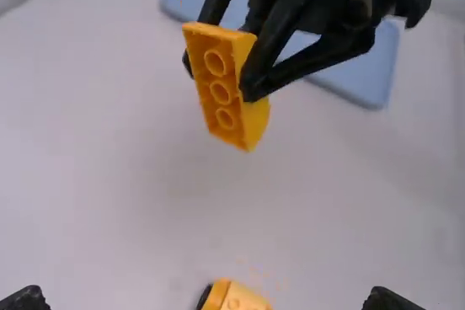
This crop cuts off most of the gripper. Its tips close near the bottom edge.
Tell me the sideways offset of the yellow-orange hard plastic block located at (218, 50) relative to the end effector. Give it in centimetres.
0.6 centimetres right, more or less.
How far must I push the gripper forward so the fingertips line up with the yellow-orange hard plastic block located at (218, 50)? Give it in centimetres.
7.2 centimetres from the fingertips.
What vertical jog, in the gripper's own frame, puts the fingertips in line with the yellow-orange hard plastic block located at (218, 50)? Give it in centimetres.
Roughly 6.4 centimetres up.
